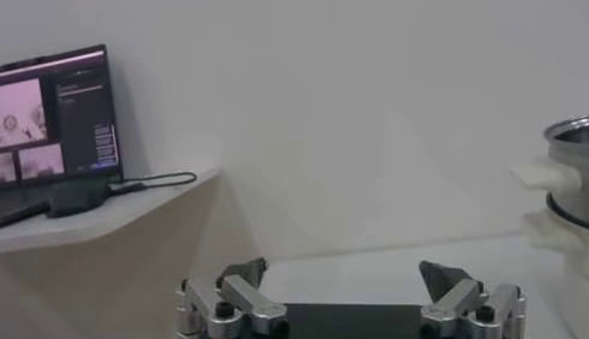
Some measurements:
At what distance from the camera does the spot at pixel <271, 81> appear in cm? 72.7 cm
Is the spot at pixel <305, 201> nearer the camera than the spot at pixel <541, 313>, or is it the reverse? The spot at pixel <541, 313>
Looking at this photo, what's the depth of the spot at pixel <433, 259> in cm? 63.9 cm
